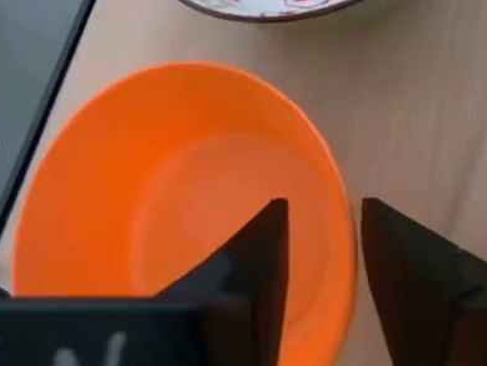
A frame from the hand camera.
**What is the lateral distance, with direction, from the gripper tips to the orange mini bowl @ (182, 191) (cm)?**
5 cm to the left to line up with the orange mini bowl @ (182, 191).

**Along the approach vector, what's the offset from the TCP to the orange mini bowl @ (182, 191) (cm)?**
Around 5 cm forward.

